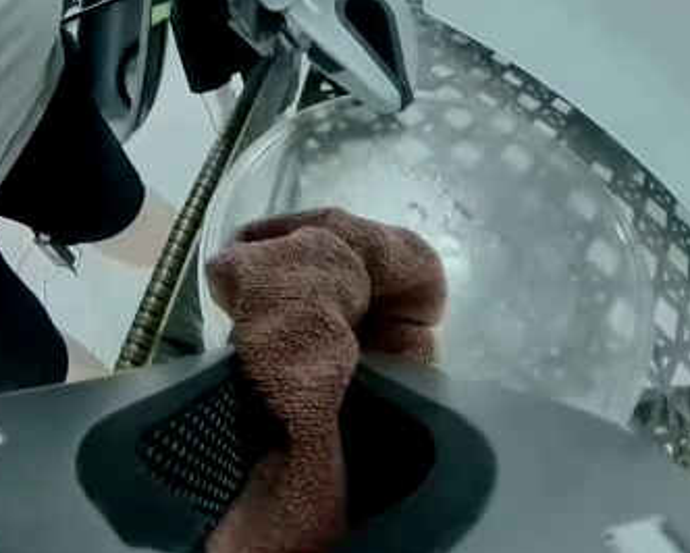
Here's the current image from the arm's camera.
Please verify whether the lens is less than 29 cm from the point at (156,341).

yep

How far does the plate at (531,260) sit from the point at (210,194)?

about 20.0 cm

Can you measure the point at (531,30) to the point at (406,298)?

about 28.1 cm

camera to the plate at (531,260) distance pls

about 17.6 cm

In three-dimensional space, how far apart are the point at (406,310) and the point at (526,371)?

about 10.3 cm

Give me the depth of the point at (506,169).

about 21.8 cm

